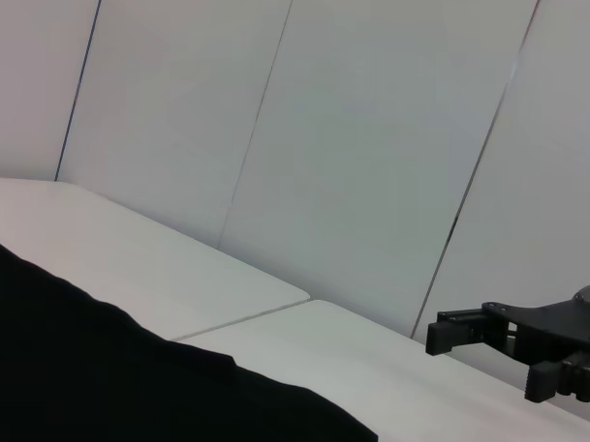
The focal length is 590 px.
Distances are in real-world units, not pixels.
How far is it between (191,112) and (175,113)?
33mm

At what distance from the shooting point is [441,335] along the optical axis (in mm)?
482

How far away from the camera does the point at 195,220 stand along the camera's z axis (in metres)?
1.08

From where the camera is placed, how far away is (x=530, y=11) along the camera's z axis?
0.85 meters

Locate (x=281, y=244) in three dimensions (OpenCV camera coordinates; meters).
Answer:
(-0.023, 0.040, 1.014)

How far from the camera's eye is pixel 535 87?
0.85 m

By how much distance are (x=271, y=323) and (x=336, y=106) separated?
1.281 feet

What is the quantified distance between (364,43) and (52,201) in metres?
0.57

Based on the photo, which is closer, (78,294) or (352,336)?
(78,294)

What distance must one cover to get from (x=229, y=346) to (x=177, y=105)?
1.860 feet

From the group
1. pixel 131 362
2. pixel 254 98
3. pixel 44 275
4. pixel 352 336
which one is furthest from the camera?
pixel 254 98

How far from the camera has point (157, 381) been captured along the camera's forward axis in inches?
20.64

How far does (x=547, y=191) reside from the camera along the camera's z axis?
2.788 ft

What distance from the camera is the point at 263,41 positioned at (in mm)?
1018

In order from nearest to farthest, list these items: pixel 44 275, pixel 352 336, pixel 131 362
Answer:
pixel 131 362 → pixel 44 275 → pixel 352 336

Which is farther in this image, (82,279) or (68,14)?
(68,14)

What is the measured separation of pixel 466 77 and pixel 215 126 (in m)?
0.43

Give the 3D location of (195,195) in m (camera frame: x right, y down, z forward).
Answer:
(-0.182, -0.046, 1.076)

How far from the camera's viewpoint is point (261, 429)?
1.624 ft

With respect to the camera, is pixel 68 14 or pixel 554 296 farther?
pixel 68 14

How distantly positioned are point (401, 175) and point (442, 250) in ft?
0.43

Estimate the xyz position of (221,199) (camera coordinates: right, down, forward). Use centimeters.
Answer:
(-13.2, -3.8, 105.6)

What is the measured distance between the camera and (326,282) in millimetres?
983
